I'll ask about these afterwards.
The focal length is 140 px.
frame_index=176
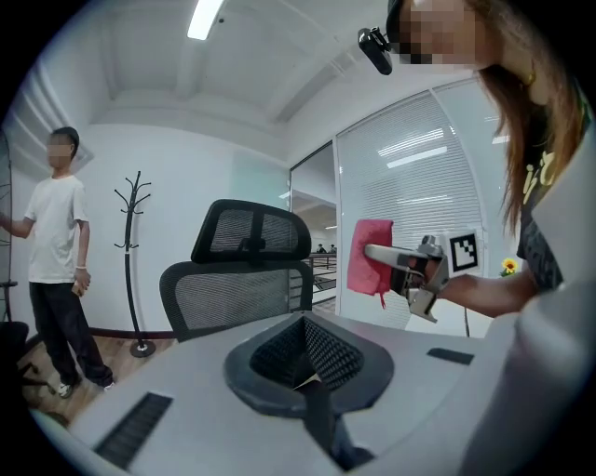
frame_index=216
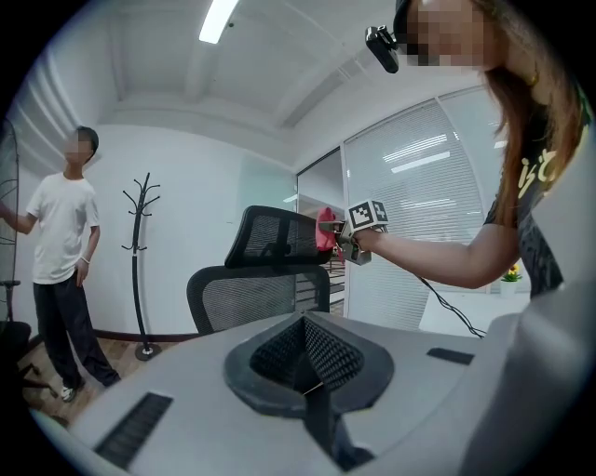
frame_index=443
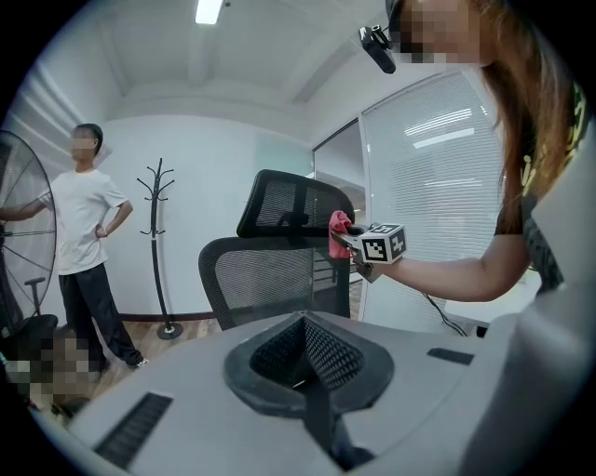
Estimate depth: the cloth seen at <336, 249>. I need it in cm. 41.4
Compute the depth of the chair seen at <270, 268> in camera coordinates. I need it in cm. 40.9
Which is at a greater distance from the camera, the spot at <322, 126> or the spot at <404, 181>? spot at <322, 126>
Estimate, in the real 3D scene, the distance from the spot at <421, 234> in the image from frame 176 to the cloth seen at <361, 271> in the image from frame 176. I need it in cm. 91.6
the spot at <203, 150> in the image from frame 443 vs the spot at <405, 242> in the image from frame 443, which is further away spot at <203, 150> in the image from frame 443
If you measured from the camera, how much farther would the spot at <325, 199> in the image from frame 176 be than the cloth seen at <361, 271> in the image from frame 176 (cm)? 135.2
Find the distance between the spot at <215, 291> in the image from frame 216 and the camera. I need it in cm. 34.3
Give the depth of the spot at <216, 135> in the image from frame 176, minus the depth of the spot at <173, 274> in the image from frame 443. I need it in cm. 27.1
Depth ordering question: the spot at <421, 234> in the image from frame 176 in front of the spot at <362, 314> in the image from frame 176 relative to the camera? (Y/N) Y.
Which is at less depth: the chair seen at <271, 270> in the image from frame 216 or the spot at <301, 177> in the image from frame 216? chair seen at <271, 270> in the image from frame 216
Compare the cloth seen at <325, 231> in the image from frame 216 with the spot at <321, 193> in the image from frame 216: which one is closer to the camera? cloth seen at <325, 231> in the image from frame 216
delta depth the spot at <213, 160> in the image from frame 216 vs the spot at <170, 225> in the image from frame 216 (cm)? 28.3
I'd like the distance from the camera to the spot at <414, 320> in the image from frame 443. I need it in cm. 83.0
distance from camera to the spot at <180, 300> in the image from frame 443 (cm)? 125.3
